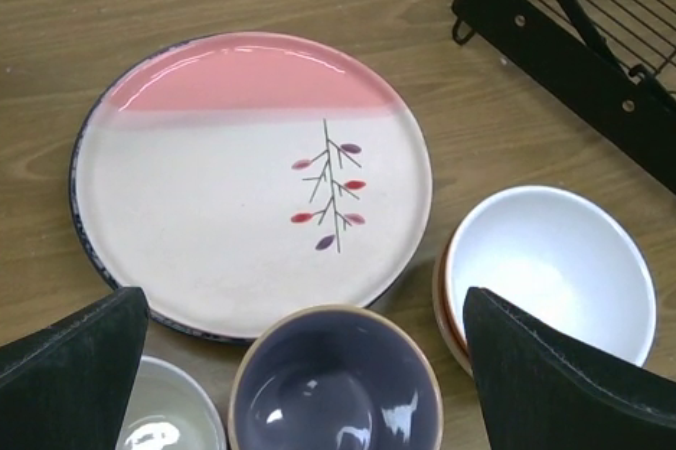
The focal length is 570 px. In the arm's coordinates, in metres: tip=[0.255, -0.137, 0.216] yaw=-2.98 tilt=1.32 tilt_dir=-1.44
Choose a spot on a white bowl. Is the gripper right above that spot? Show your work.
White bowl: at (536, 245)
Spot straight below the gripper: (272, 411)
Gap right in the picture ≈ 0.150 m
Gap up in the picture ≈ 0.090 m
Picture right, in the arm's axes = (cos(yaw), sin(yaw)) = (cos(-2.98), sin(-2.98)) = (-0.987, -0.161)
Picture up, in the arm's axes = (-sin(yaw), cos(yaw)) = (0.161, -0.987)
Move = gap right · picture right + gap up · picture up = 0.150 · (-0.987, -0.161) + 0.090 · (0.161, -0.987) = (-0.134, -0.113) m
Goal = tip + move = (0.255, -0.137) + (-0.134, -0.113) = (0.121, -0.250) m
Distance to move = √((-0.134)² + (-0.113)²) = 0.175 m
Lined up (within 0.02 m)? 0.175 ≥ 0.02, so no
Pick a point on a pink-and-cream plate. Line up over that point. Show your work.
Pink-and-cream plate: at (252, 182)
Spot straight below the gripper: (272, 411)
Gap right in the picture ≈ -0.019 m
Gap up in the picture ≈ 0.125 m
Picture right, in the arm's axes = (cos(yaw), sin(yaw)) = (cos(-2.98), sin(-2.98)) = (-0.987, -0.161)
Picture up, in the arm's axes = (-sin(yaw), cos(yaw)) = (0.161, -0.987)
Move = gap right · picture right + gap up · picture up = -0.019 · (-0.987, -0.161) + 0.125 · (0.161, -0.987) = (0.039, -0.120) m
Goal = tip + move = (0.255, -0.137) + (0.039, -0.120) = (0.294, -0.257) m
Distance to move = √(0.039² + (-0.120)²) = 0.126 m
Lined up already (within 0.02 m)? 0.126 ≥ 0.02, so no
